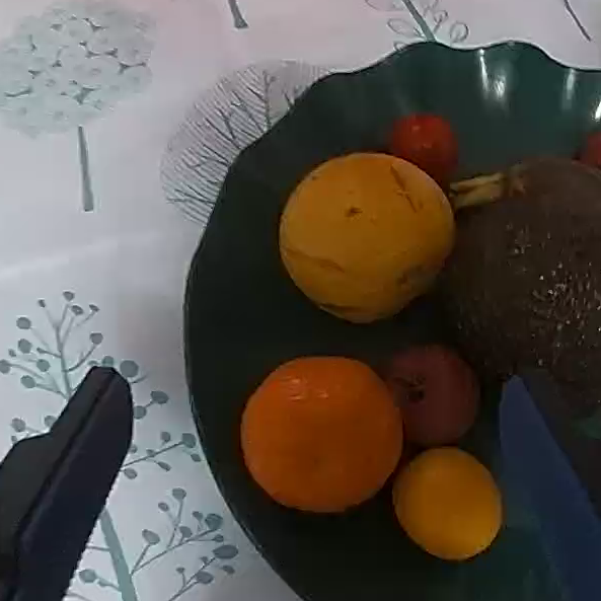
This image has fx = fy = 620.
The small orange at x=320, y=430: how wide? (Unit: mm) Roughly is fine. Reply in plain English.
The breadth of the small orange at x=320, y=430 is about 45 millimeters.
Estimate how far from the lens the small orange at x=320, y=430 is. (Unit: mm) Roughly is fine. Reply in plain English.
From the lens, the small orange at x=320, y=430 is about 160 millimeters away.
